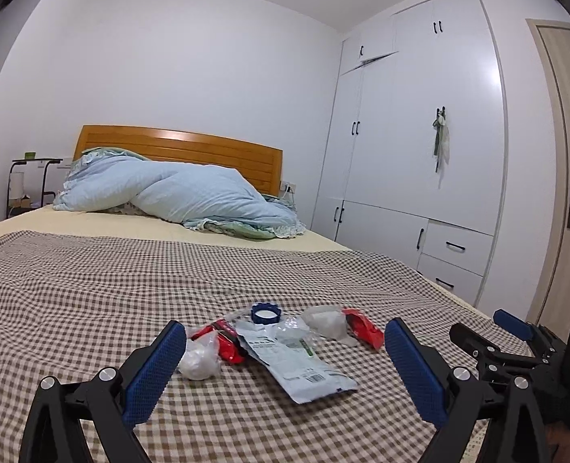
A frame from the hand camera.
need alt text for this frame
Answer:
Blue-padded gripper fingers over a checked cloth scattered with small items, in a bedroom with white cabinets.
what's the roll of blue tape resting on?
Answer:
the checked cloth
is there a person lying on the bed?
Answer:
No, nobody is lying on the bed.
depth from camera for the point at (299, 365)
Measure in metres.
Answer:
0.26
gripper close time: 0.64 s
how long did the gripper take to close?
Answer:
The gripper took 0.64 s to close.
